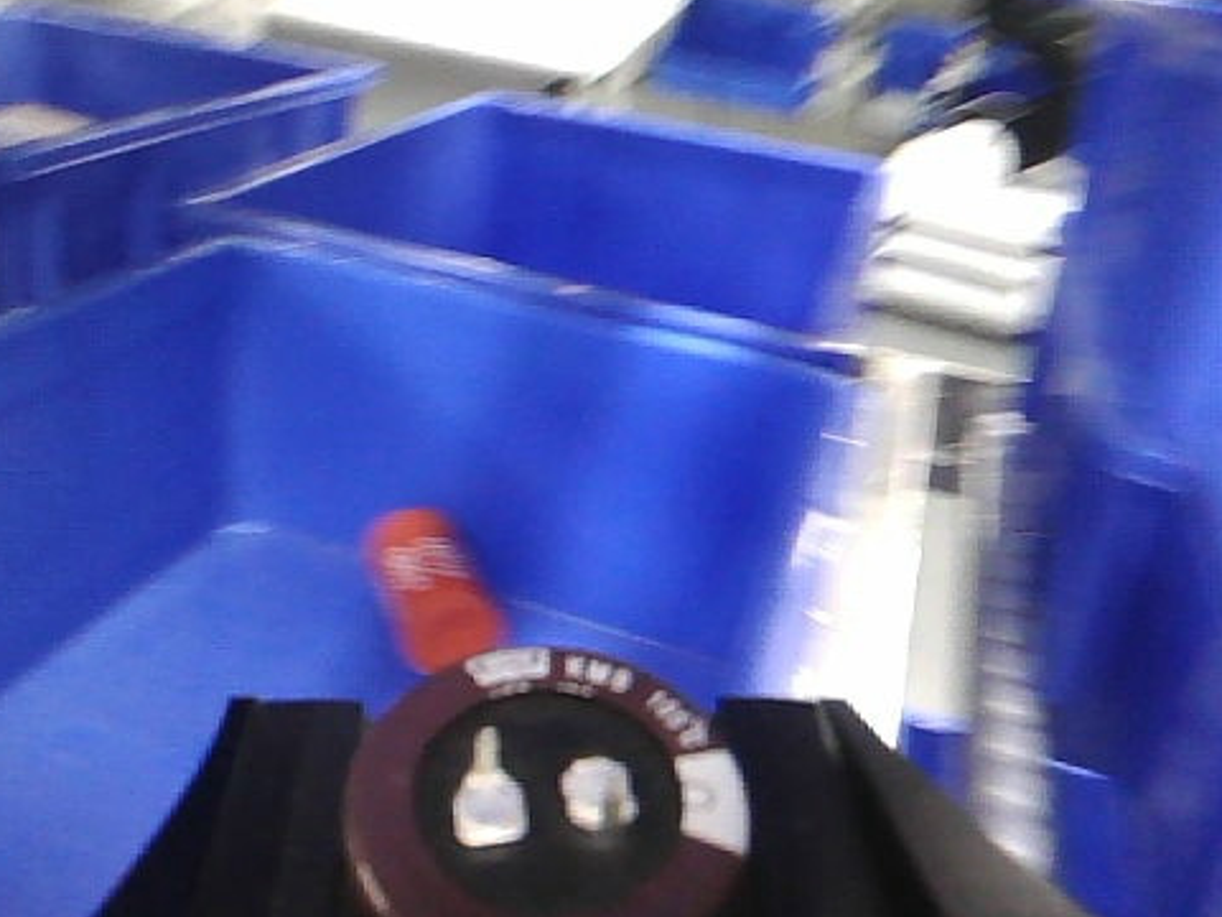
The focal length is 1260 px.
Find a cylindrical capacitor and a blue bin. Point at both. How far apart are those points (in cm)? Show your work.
Cylindrical capacitor: pixel (546, 808), depth ≈ 9.3 cm
Blue bin: pixel (19, 546), depth ≈ 49.0 cm
Gap in the image plane ≈ 20.0 cm
Depth gap = 49.0 - 9.3 = 39.7 cm
Total distance = √(gap in the image plane² + depth gap²) = √(20.0² + 39.7²) = 44.5 cm
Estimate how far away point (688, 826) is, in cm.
8.6
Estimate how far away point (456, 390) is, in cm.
61.9
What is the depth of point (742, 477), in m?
0.570
